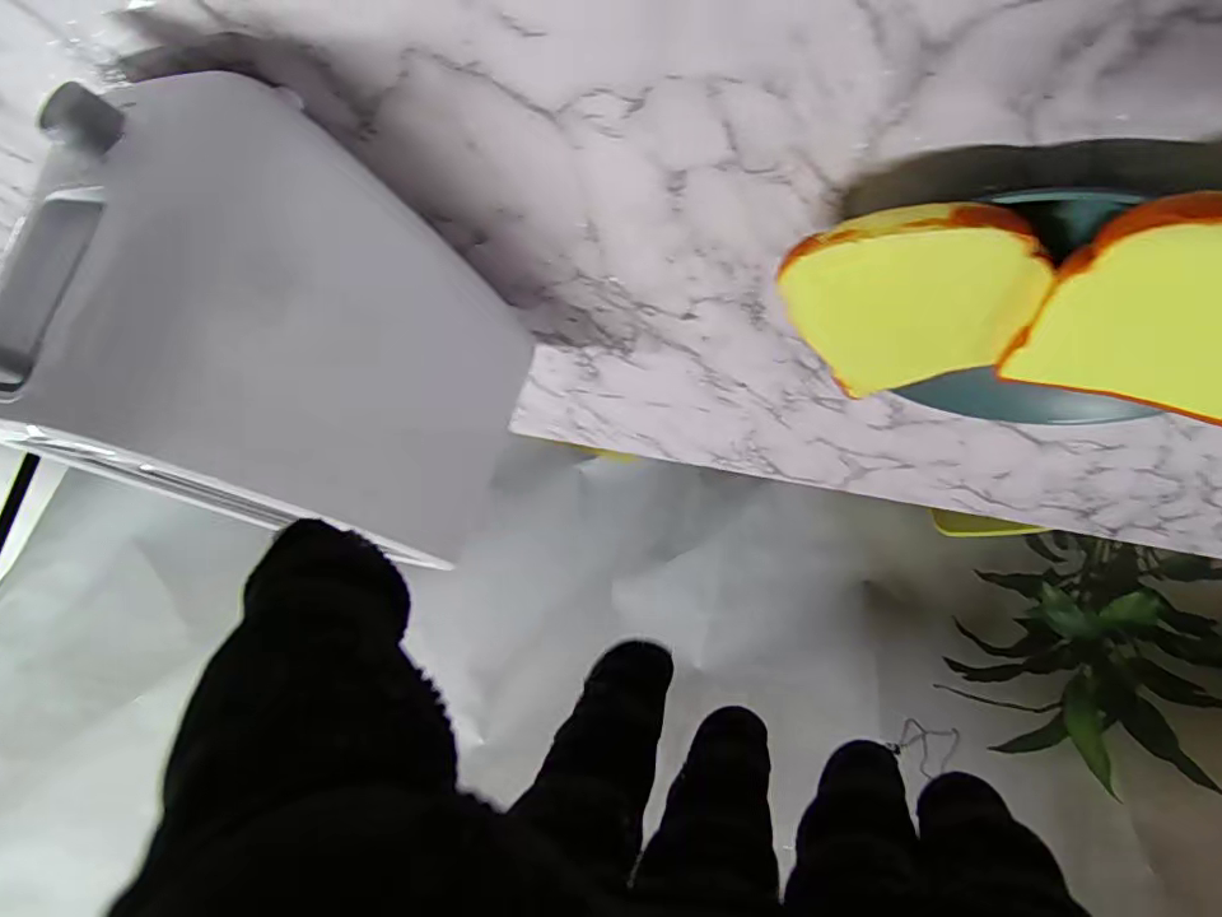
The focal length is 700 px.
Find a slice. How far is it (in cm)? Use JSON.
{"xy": [913, 288], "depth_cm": 27.2}
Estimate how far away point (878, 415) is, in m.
0.465
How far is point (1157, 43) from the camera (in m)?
0.189
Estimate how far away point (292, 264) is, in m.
0.283
